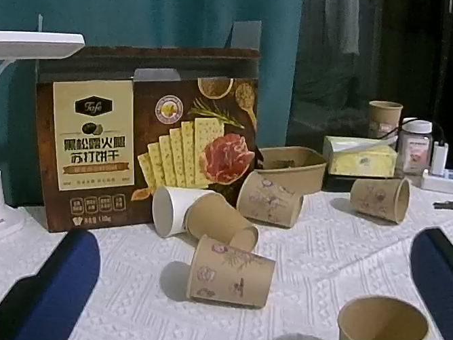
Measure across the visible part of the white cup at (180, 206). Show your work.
Actual span ≈ 6.1 cm
Opposite edges: (178, 232), (182, 188)
Span in pixels = √((182 - 178)² + (232 - 188)²) = 44 px
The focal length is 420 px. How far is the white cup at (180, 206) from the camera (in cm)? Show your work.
Distance from the camera = focal length · actual span / span in pixels = 420 · 6.1 / 44 = 58.2 cm
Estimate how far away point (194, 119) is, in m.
0.60
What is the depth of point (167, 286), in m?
0.45
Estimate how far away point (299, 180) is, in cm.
72.7
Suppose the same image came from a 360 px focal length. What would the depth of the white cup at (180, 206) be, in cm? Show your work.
Distance from the camera = focal length · actual span / span in pixels = 360 · 6.1 / 44 = 49.9 cm
